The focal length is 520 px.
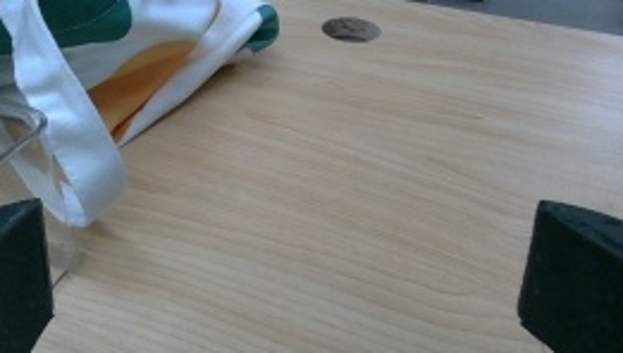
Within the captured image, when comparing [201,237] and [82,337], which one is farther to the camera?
[201,237]

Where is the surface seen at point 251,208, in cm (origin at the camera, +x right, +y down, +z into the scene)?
(-3.2, 1.7, 27.4)

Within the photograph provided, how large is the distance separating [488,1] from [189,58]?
6.362 feet

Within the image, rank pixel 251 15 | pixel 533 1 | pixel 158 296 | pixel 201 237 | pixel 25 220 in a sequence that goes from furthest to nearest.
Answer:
pixel 533 1, pixel 251 15, pixel 201 237, pixel 158 296, pixel 25 220

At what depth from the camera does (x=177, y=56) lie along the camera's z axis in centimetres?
31.3

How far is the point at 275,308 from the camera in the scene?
0.743 ft

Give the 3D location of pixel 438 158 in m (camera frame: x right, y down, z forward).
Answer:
(0.073, -0.010, 0.321)

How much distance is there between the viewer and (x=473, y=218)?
28.4 cm

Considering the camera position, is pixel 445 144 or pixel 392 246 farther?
pixel 445 144

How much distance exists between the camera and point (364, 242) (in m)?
0.263

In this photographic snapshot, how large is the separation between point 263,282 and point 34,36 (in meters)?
0.145

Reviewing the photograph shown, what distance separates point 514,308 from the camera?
241mm

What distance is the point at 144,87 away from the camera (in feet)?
1.001

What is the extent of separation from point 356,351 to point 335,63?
24.5 centimetres

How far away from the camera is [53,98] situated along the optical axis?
19.7cm

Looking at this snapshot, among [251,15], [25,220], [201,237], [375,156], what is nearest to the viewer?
[25,220]

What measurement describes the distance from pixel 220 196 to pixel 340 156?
79 mm

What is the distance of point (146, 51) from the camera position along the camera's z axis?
286 millimetres

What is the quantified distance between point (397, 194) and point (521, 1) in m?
2.007

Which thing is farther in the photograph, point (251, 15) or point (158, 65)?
point (251, 15)

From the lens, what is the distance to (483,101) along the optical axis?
0.375 meters

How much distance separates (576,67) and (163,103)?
0.311 metres

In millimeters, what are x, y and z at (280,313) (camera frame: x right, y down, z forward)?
(-14, 60, 225)
